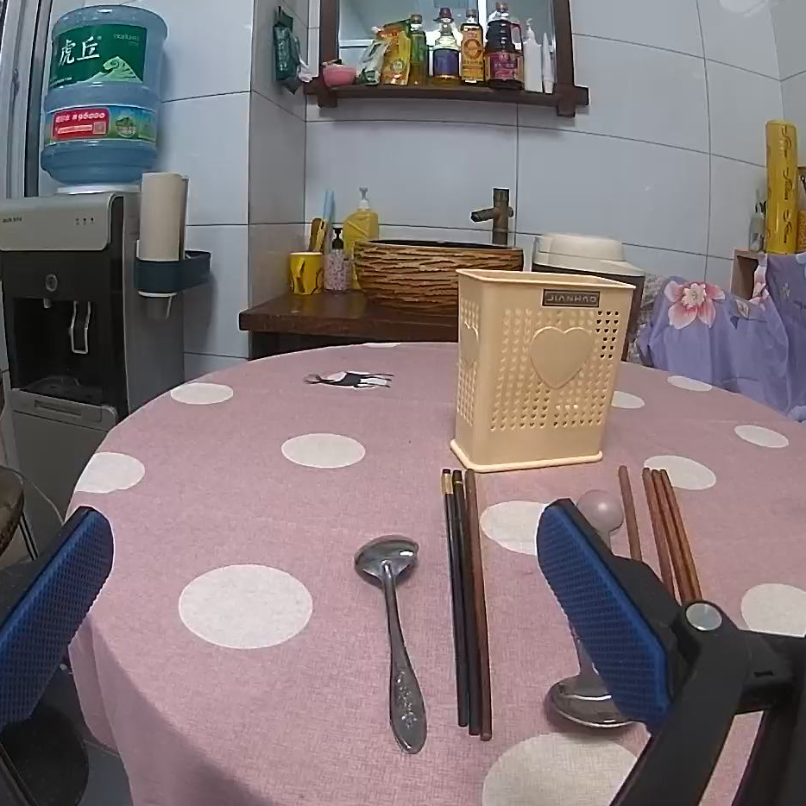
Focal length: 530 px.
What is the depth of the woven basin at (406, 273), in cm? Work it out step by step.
Physical size ≈ 13.9 cm
Opposite edges: (436, 311), (439, 242)
Apparent size = sqrt((439 - 436)^2 + (311 - 242)^2) = 69 px
Depth = focal length * physical size / apparent size = 530 * 13.9 / 69 = 106.8 cm
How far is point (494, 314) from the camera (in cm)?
37.0
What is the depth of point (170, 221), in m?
0.931
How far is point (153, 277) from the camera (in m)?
0.951
